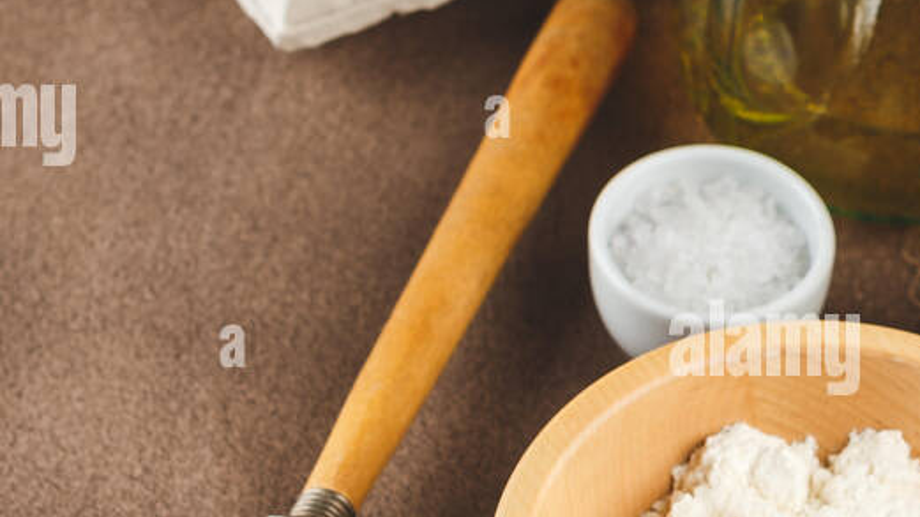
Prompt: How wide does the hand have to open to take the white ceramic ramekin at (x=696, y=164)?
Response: approximately 5.0 centimetres

